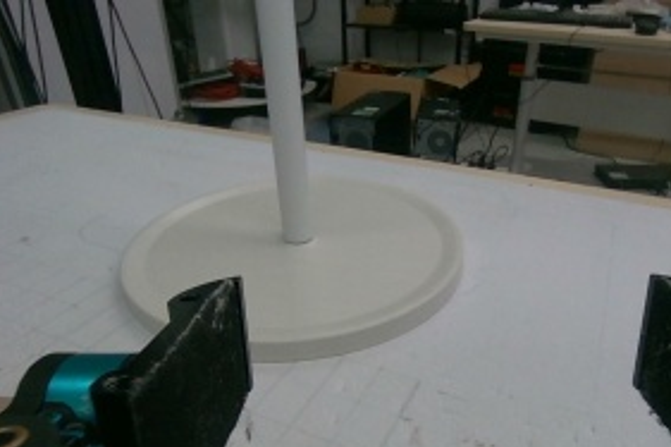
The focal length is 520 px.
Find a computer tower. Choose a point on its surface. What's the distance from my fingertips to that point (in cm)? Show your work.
Where the fingertips would meet: pixel (430, 316), depth ~ 11.2 cm
Computer tower: pixel (435, 125), depth ~ 179.9 cm
Forward = object depth - fingertip depth = 179.9 - 11.2 = 168.7 cm
Right of the fingertips ~ 15.3 cm
Down from the fingertips ~ -56.2 cm
Distance = sqrt(forward**2 + right**2 + down**2) = sqrt(168.7**2 + 15.3**2 + (-56.2)**2) = 178.5 cm
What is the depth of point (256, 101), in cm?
286.9
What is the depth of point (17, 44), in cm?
117.1
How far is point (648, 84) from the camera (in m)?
2.23
